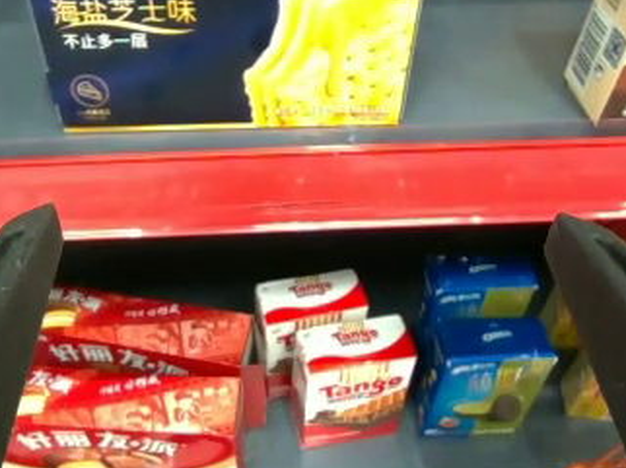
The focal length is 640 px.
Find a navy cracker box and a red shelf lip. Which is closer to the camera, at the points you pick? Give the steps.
Navy cracker box: pixel (230, 6), depth ≈ 26.7 cm
Red shelf lip: pixel (428, 183), depth ≈ 33.3 cm
Depths: 26.7 < 33.3
Answer: navy cracker box
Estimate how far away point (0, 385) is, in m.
0.092
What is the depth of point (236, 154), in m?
0.311
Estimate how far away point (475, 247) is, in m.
0.616
